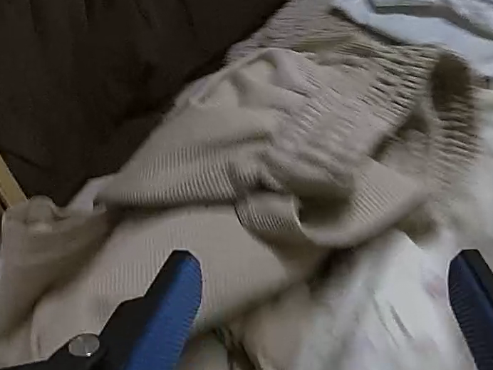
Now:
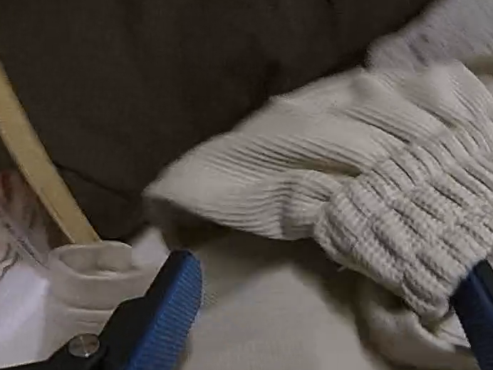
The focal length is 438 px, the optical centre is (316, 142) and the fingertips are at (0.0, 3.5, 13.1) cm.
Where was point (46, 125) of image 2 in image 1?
out of view
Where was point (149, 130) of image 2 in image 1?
[64, 120]
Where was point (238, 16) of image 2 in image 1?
[118, 29]
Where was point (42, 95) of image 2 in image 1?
out of view
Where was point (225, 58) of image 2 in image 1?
[110, 63]
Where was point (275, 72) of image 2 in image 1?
[150, 72]
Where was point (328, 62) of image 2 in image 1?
[193, 62]
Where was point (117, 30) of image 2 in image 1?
[33, 44]
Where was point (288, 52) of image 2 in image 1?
[159, 56]
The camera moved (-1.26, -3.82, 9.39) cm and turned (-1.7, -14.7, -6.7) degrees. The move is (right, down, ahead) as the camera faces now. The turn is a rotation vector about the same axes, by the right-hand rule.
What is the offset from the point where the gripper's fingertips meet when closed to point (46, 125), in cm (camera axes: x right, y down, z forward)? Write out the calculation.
In image 1: out of view, so can't triangulate
Depth by eye ~ 21.1 cm
Right of the camera ~ -15.1 cm
Down from the camera ~ -1.0 cm
From the fingertips = (right, down, depth) - fingertips = (-15.1, -1.0, 21.1) - (0.0, 3.5, 13.1) = (-15.1, -4.5, 8.0) cm
If I closed now, would that point be between the fingertips? no
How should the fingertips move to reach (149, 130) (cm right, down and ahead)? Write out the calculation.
In image 1: (64, 120)
Lens distortion: too large to triangulate
Depth by eye ~ 25.4 cm
Right of the camera ~ -10.2 cm
Down from the camera ~ -0.8 cm
From the fingertips = (right, down, depth) - fingertips = (-10.2, -0.8, 25.4) - (0.0, 3.5, 13.1) = (-10.2, -4.3, 12.3) cm
If I closed now, would that point be between the fingertips? no
